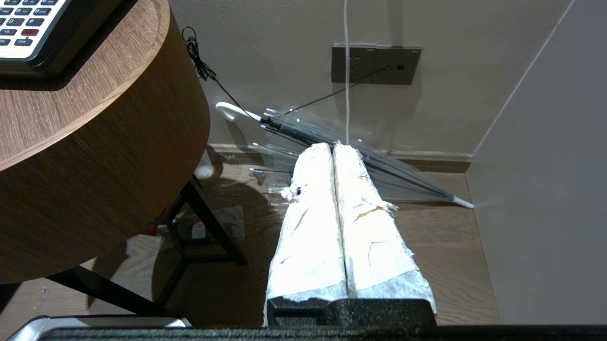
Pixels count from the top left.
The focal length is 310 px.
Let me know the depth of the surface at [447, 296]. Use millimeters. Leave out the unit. 720
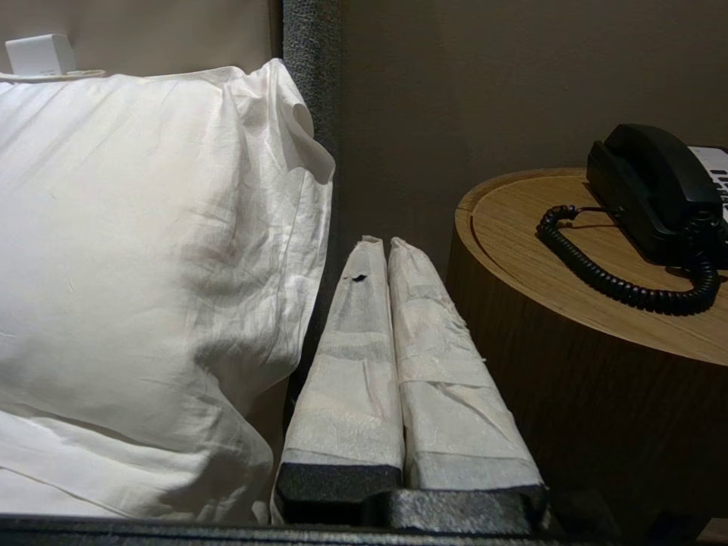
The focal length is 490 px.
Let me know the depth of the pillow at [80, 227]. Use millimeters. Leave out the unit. 325
